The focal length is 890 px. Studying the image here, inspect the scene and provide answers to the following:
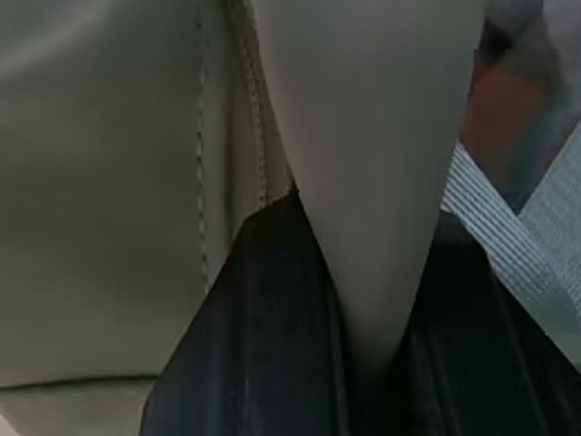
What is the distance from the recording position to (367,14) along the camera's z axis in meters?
0.070

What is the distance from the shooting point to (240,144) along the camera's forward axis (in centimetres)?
9.7

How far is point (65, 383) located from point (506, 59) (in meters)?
0.104

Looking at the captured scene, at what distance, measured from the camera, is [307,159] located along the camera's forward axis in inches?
2.90

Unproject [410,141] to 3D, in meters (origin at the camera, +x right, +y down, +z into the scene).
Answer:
(0.009, -0.006, 0.070)

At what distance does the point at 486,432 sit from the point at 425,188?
19mm

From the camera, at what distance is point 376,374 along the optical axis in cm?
7.3

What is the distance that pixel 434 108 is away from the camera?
70mm

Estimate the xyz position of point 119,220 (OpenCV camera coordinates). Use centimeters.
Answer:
(-2.1, 0.0, 10.9)

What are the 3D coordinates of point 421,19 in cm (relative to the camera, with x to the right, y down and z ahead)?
(1.0, -1.6, 6.9)

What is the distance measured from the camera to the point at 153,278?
0.116 metres

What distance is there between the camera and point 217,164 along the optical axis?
0.098 meters

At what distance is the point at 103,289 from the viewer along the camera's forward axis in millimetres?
118

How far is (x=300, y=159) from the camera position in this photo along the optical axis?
7.5 centimetres
